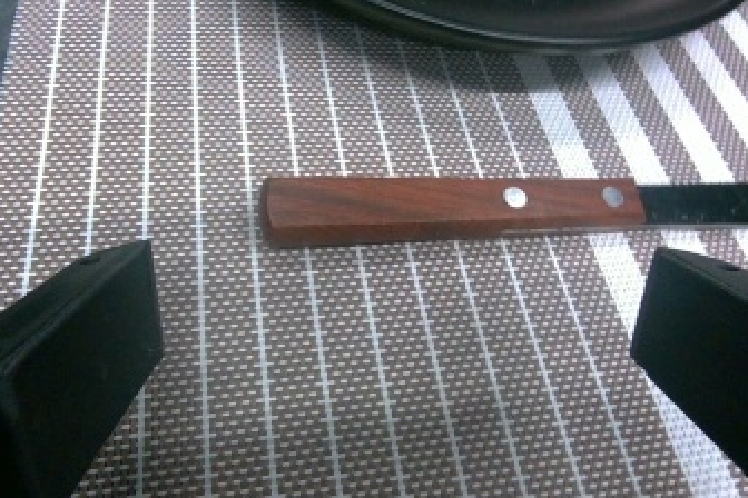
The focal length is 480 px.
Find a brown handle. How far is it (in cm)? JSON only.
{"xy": [317, 210], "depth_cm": 11.5}
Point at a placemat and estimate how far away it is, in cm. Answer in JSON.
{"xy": [401, 376], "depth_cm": 10.8}
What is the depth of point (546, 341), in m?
0.116
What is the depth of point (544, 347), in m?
0.115
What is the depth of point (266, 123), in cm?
13.5
